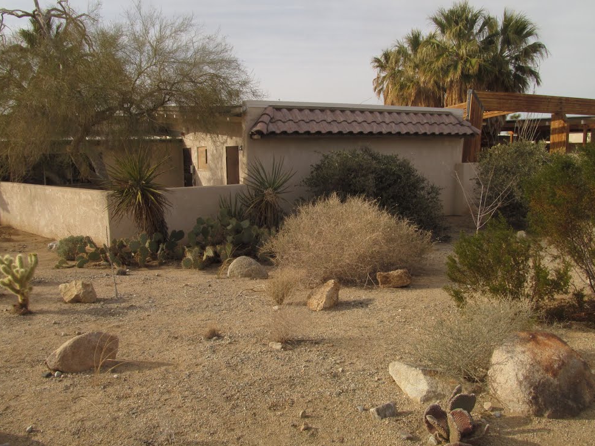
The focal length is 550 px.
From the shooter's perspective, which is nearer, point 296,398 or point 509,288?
point 296,398

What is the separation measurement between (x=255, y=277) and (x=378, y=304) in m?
2.59

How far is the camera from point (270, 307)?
719 centimetres

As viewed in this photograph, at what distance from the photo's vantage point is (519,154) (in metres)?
14.0

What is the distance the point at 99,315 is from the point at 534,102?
14493 millimetres

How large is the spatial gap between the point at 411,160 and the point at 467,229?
232 centimetres

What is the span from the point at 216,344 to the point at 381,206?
722 cm

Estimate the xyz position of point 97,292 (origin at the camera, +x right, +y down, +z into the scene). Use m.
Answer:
(-2.95, 1.03, 8.15)

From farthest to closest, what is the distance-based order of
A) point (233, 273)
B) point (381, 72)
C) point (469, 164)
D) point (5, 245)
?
point (381, 72), point (469, 164), point (5, 245), point (233, 273)

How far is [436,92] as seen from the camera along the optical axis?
80.8ft

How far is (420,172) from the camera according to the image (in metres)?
15.0

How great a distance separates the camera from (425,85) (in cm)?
2492

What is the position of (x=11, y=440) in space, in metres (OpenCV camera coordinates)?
(-1.96, 1.49, 3.77)

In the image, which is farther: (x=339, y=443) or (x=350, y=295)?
(x=350, y=295)

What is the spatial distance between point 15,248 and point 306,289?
7.62m

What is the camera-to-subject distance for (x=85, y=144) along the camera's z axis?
1320 cm

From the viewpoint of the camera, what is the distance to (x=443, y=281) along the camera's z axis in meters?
8.47

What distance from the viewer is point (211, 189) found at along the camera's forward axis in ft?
39.1

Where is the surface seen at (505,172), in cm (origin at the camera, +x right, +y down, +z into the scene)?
(521, -125, 1387)

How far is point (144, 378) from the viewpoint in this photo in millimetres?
4764

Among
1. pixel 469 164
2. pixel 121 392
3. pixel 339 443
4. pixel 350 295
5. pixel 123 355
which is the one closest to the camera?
pixel 339 443

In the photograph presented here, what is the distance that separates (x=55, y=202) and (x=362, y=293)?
842cm

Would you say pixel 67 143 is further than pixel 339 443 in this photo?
Yes
